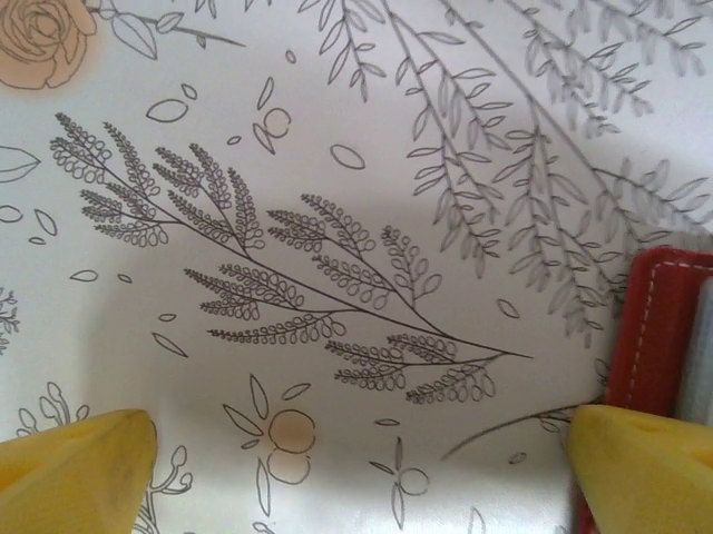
(1) Report the depth value at the red card holder near (652, 334).
1) 435mm 2) 953mm 3) 91mm 4) 199mm
Solution: 3
(2) Report the depth value at the point at (616, 238).
1) 92mm 2) 63mm 3) 200mm 4) 136mm
Solution: 1
(3) Report the depth value at the point at (340, 78).
1) 91mm 2) 306mm 3) 167mm
Solution: 1
(4) Report the depth value at the point at (489, 399).
1) 174mm 2) 29mm 3) 53mm 4) 96mm
Solution: 4
(5) Report the depth value at the point at (485, 129).
1) 145mm 2) 91mm
Solution: 2
(6) Report the depth value at the point at (280, 437).
1) 97mm 2) 158mm 3) 256mm
Solution: 1
(7) For this image, is the point at (133, 56) less than 60mm away from the camera?
1) No 2) Yes
Solution: 1
